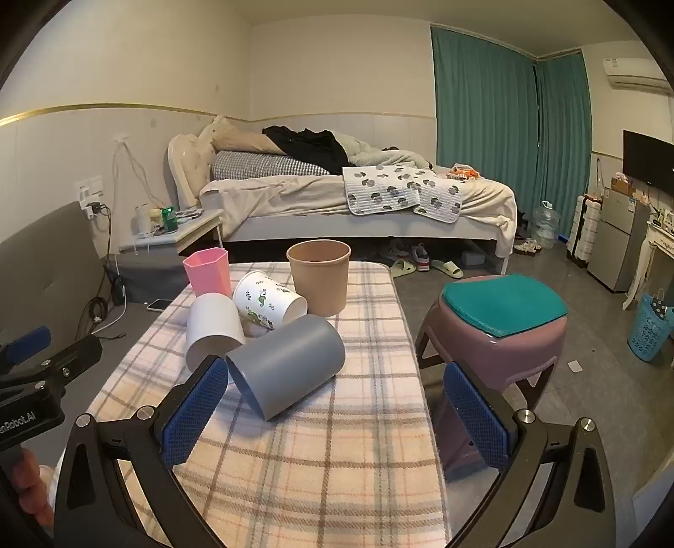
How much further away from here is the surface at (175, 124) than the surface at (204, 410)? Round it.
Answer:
1.10 m
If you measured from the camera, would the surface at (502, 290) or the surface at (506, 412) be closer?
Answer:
The surface at (506, 412)
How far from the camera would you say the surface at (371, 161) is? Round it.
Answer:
1.63 m
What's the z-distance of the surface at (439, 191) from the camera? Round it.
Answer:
1.28 m
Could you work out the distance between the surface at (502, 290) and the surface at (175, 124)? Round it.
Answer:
1.87 m
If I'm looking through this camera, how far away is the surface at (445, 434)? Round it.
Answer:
0.45 m
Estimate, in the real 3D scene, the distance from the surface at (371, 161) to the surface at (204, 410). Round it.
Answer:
1.81 m
